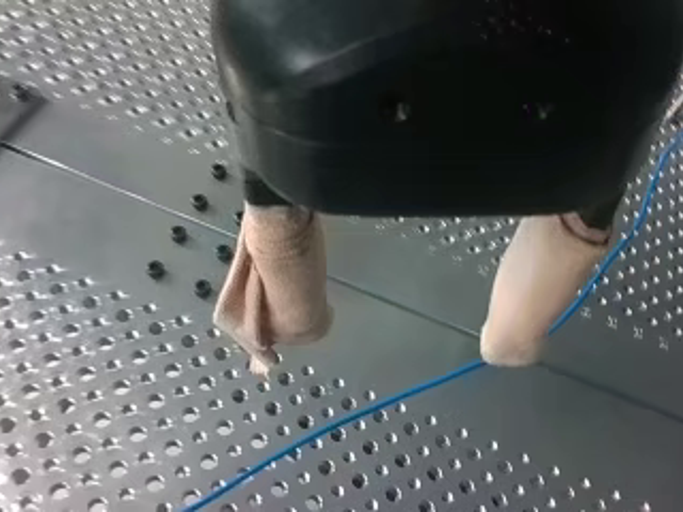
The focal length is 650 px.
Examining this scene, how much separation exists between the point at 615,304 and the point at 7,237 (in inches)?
15.97

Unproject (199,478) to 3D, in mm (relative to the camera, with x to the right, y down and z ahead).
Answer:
(-74, 116, 339)

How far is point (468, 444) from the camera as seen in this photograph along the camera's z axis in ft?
1.244

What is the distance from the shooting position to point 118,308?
0.385 metres

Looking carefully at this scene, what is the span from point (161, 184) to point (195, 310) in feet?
0.323

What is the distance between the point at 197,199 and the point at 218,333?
10.1 centimetres

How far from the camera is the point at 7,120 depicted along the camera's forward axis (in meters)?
0.442

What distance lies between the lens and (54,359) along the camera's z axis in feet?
1.186

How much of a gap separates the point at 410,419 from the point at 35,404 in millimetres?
204

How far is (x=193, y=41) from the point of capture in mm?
528

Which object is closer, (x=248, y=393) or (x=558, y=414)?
(x=248, y=393)

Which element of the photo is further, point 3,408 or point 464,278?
point 464,278

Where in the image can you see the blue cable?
(376, 404)

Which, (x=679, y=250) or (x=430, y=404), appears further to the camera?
(x=679, y=250)

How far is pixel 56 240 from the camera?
0.403 m

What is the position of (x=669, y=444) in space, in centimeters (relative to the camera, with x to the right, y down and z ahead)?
(21.1, 12.2, 40.6)

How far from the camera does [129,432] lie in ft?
1.138

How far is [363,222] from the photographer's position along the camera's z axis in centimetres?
45.8
